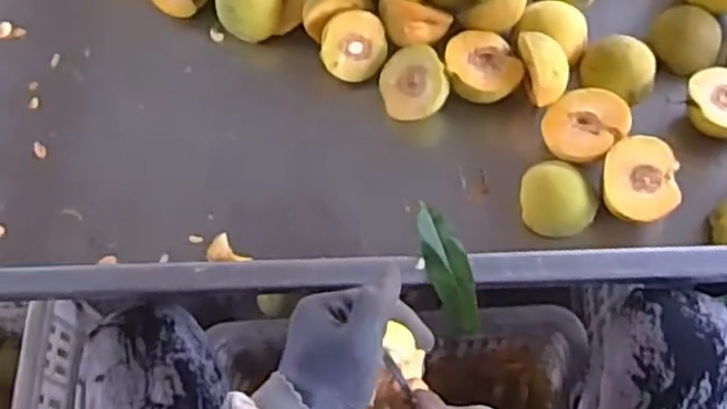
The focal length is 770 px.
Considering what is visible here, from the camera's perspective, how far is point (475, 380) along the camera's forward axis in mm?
762

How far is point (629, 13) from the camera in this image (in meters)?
0.71

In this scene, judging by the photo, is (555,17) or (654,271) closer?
(654,271)

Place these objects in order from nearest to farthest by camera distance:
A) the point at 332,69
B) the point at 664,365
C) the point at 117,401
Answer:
the point at 664,365, the point at 117,401, the point at 332,69

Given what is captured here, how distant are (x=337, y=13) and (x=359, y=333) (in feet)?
1.01

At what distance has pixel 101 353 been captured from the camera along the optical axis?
60.9 cm

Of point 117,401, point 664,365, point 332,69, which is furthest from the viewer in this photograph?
point 332,69

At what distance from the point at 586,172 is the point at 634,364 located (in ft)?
0.54

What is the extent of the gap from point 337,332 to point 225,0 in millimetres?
350

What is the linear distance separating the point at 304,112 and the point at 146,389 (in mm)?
255

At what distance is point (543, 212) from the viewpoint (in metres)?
0.58

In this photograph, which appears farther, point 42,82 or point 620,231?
point 42,82

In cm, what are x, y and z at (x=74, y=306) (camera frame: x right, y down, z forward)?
(-30.7, 10.9, 81.5)

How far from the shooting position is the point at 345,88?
65.4 cm

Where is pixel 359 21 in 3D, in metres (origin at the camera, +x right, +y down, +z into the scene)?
(-0.003, -0.151, 0.633)

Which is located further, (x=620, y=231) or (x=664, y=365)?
(x=620, y=231)

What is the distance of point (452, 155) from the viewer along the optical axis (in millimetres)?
626

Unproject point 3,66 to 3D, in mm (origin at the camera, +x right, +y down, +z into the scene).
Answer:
(-321, -123, 684)

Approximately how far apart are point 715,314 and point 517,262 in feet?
0.44

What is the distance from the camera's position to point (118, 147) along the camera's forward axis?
64.7 centimetres

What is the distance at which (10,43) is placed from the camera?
0.69 metres

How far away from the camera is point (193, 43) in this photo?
685 millimetres

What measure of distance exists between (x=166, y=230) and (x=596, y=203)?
337 millimetres
